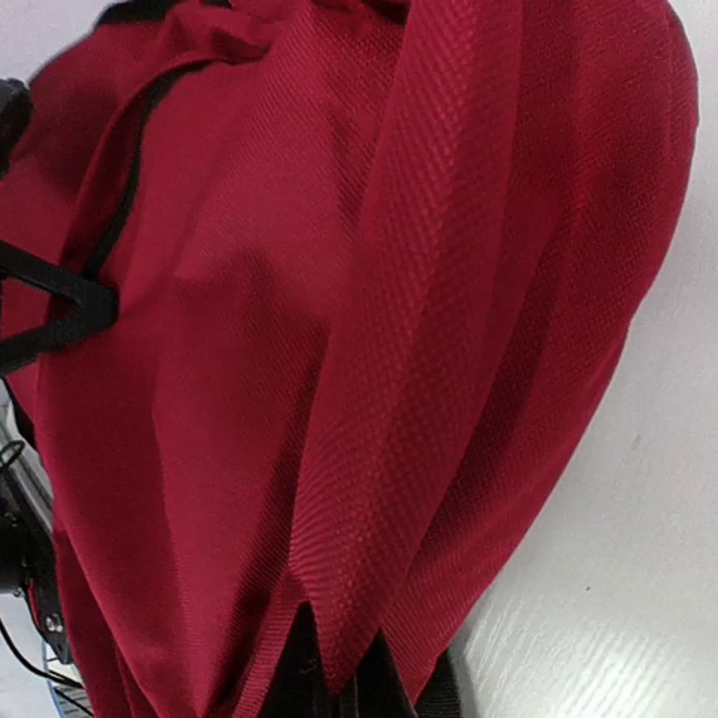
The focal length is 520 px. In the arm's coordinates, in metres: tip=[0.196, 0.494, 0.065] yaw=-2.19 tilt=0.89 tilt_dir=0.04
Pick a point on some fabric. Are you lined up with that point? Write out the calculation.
Fabric: at (373, 376)
Spot straight below the gripper: (490, 559)
Error right in the image: about 0.017 m (measured in the arm's xy plane; from this camera angle, the point appears left of the landing spot)
Error up in the image: about 0.045 m
Image right, in the arm's axes = (cos(yaw), sin(yaw)) = (cos(-2.19), sin(-2.19)) = (-0.580, -0.814)
Image up, in the arm's axes = (-sin(yaw), cos(yaw)) = (0.814, -0.580)
Move = error right * image right + error up * image up = 0.017 * (-0.580, -0.814) + 0.045 * (0.814, -0.580) = (0.027, -0.040) m
Target = tip + move = (0.196, 0.494) + (0.027, -0.040) = (0.223, 0.454) m
Length of the move = sqrt(0.027^2 + (-0.040)^2) = 0.048 m
Lined up (within 0.02 m)? 0.048 >= 0.02, so no
